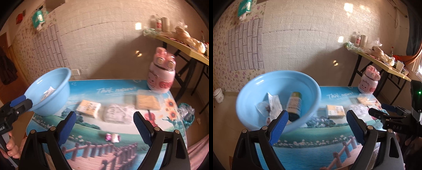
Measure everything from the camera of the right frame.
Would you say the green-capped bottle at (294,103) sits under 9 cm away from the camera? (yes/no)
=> No
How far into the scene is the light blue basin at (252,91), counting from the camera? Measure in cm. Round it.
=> 21
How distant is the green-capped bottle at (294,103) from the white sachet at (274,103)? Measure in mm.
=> 71
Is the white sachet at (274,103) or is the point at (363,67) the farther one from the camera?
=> point at (363,67)
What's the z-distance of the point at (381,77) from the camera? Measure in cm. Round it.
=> 50
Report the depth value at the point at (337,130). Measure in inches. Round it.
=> 9
